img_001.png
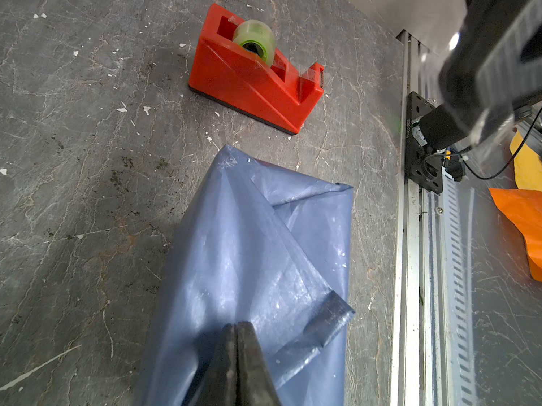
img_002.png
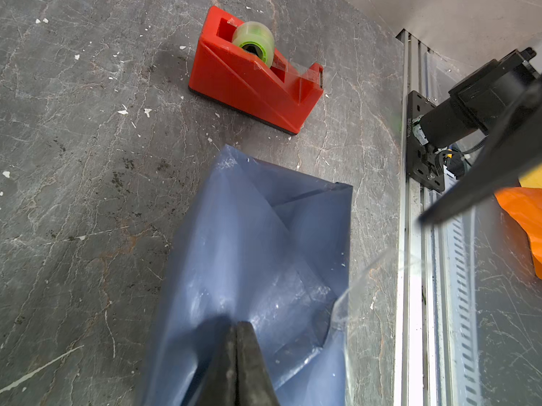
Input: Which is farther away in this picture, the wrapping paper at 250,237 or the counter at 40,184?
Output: counter
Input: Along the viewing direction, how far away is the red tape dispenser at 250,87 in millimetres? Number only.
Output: 274
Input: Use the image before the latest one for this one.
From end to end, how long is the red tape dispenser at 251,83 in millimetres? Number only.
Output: 141
